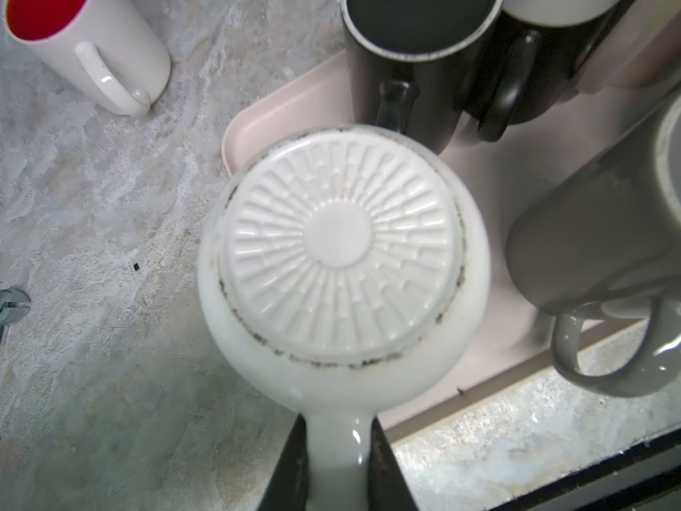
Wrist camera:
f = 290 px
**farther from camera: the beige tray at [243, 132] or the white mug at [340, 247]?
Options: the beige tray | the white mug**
the beige tray

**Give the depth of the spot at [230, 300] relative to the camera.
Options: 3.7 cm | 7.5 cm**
7.5 cm

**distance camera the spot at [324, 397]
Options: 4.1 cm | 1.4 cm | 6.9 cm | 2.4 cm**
6.9 cm

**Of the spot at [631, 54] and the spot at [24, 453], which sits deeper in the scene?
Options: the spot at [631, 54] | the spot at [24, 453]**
the spot at [24, 453]

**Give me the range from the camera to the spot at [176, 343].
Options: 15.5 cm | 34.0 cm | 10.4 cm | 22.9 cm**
22.9 cm

